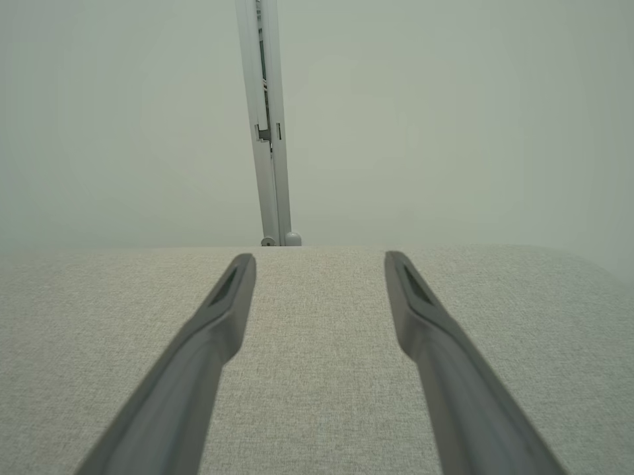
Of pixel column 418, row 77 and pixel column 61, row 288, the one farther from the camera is pixel column 418, row 77.
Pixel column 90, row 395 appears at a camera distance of 24.3 cm.
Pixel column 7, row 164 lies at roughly 72.9 cm from the camera.
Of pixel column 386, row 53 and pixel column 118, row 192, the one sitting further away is pixel column 118, row 192.
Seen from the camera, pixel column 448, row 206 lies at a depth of 75.7 cm.
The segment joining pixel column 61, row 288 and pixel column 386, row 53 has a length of 65.9 cm.
